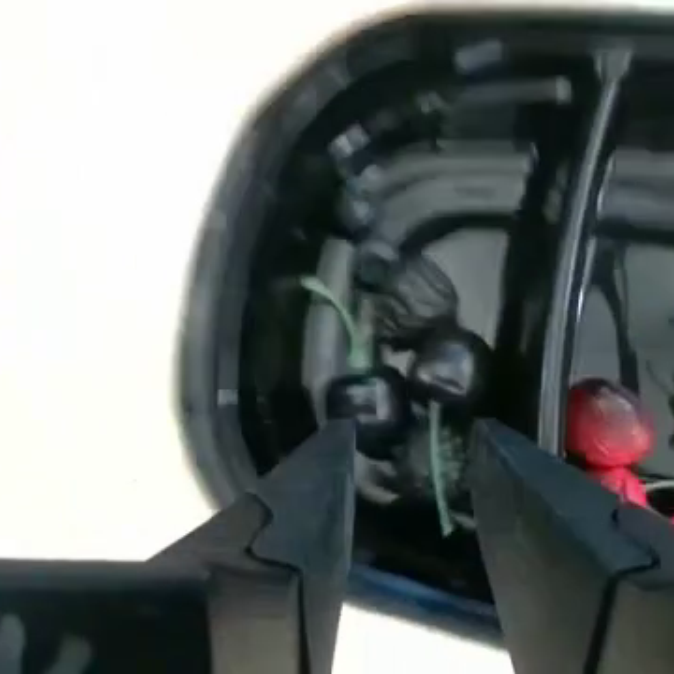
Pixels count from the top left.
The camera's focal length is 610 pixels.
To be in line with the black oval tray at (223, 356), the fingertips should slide 4.1 centimeters to the left.
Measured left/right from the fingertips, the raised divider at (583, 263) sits 4.4 centimeters to the right.
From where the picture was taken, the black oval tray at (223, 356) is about 14.6 centimeters away.
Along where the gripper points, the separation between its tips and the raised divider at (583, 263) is 4.4 centimeters.
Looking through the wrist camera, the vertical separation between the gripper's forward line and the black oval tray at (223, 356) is 0.2 centimeters up.
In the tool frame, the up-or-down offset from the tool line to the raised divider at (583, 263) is 2.4 centimeters up.
